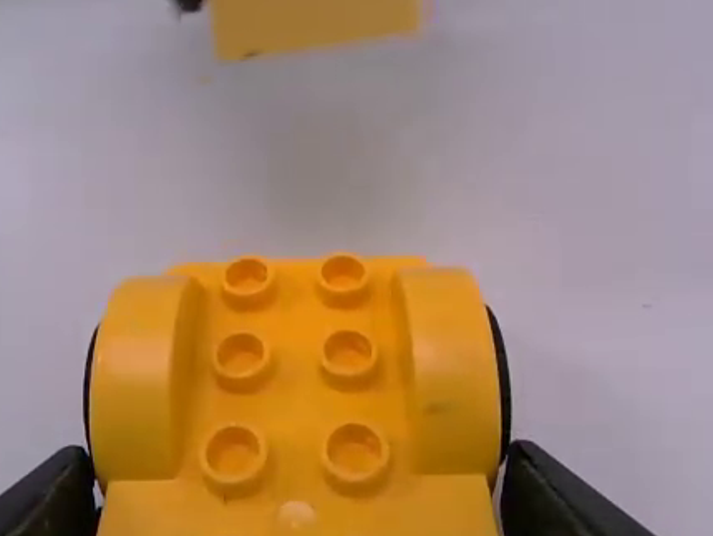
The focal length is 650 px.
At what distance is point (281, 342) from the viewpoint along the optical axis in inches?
3.90

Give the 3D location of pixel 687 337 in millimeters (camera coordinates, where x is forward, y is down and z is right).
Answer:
(133, 13, 64)

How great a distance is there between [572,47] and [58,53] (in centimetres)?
17.0

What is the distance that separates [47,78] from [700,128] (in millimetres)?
194

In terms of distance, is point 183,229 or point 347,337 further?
point 183,229

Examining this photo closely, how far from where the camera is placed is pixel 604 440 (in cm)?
11.8

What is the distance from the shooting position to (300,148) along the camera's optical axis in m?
0.17

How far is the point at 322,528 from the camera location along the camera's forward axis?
0.265 feet

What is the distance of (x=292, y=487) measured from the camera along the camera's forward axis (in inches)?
3.30

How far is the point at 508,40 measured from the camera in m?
0.21

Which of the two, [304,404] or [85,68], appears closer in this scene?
[304,404]

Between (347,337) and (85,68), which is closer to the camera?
(347,337)

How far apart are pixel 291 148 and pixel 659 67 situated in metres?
0.11

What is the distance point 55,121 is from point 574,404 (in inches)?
6.24

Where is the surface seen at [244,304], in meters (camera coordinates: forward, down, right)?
(0.102, 0.006, -0.018)

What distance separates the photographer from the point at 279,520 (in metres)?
0.08

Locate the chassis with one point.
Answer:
(294, 400)

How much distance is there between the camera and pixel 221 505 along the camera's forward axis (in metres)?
0.08
